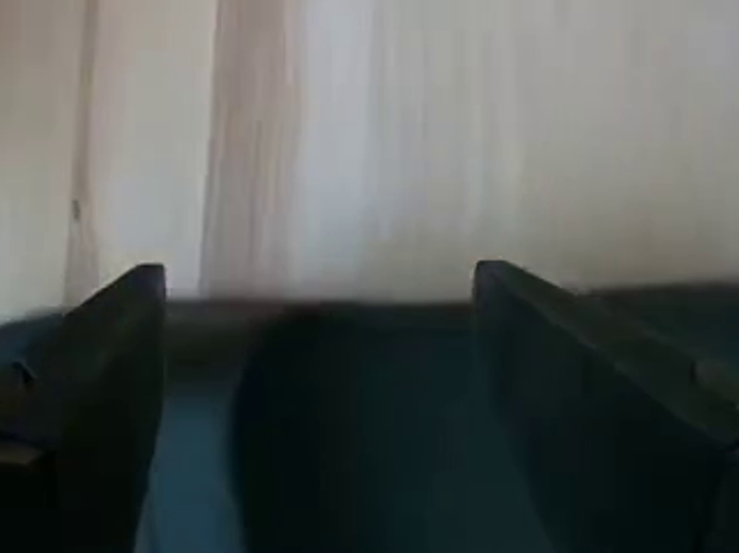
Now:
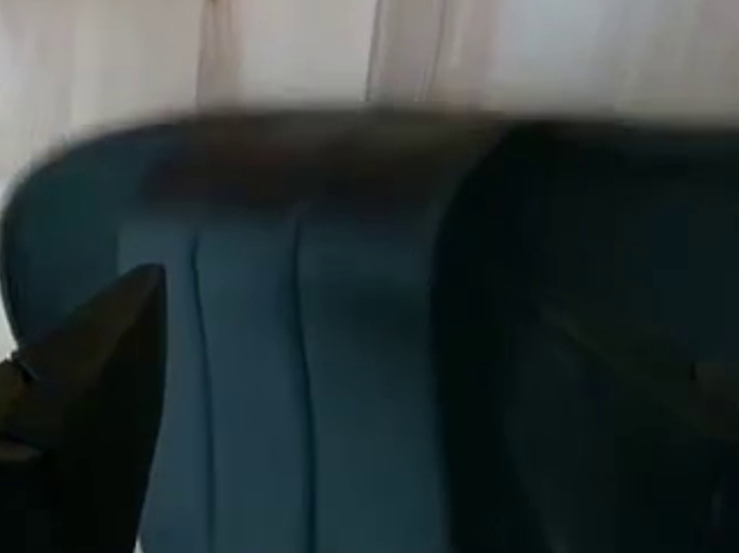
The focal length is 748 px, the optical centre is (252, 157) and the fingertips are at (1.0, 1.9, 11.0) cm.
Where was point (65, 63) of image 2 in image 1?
out of view
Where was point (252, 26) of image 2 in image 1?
[109, 240]
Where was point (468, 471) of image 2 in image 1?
out of view
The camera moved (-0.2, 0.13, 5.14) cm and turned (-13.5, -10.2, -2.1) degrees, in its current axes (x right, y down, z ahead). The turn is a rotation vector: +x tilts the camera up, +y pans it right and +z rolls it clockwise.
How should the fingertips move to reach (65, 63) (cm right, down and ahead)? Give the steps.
Same point in image 1: out of view, so can't triangulate
Depth by eye ≈ 22.3 cm
Right of the camera = (x - centre x) * depth / focal length = (65 - 252) * 22.3 / 748 = -5.6 cm
Down from the camera = (y - centre y) * depth / focal length = (63 - 157) * 22.3 / 748 = -2.8 cm
From the fingertips = (right, down, depth) - fingertips = (-5.6, -2.8, 22.3) - (1.0, 1.9, 11.0) = (-6.6, -4.7, 11.3) cm
Between the fingers? no
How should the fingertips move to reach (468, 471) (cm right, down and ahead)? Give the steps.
Same point in image 1: out of view, so can't triangulate
Depth by eye ≈ 11.9 cm
Right of the camera = (x - centre x) * depth / focal length = (468 - 252) * 11.9 / 748 = 3.4 cm
Down from the camera = (y - centre y) * depth / focal length = (471 - 157) * 11.9 / 748 = 5.0 cm
From the fingertips = (right, down, depth) - fingertips = (3.4, 5.0, 11.9) - (1.0, 1.9, 11.0) = (2.4, 3.1, 0.9) cm
Between the fingers? no
